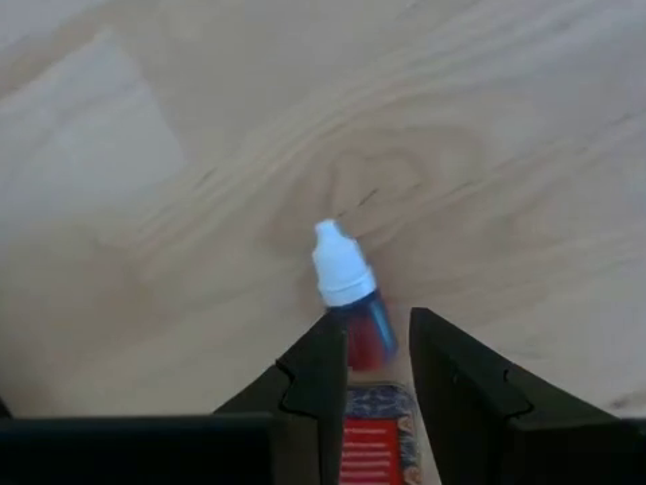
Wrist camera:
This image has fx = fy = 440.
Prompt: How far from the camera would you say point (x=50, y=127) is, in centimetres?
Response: 15.2 cm

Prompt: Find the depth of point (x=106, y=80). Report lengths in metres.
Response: 0.145 m

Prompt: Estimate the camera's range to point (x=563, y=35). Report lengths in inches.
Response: 4.9 in

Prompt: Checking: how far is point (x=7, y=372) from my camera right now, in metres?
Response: 0.184 m

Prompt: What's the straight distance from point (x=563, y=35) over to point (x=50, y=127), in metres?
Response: 0.168 m

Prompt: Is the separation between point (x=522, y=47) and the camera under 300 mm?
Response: Yes

